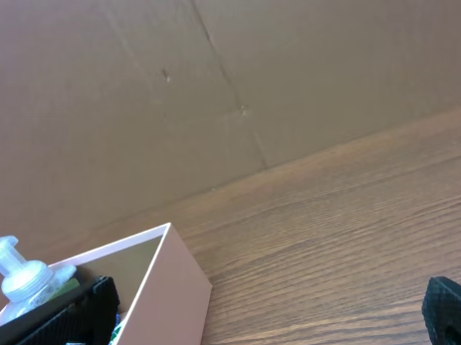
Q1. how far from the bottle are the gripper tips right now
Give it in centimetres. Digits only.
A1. 34.1

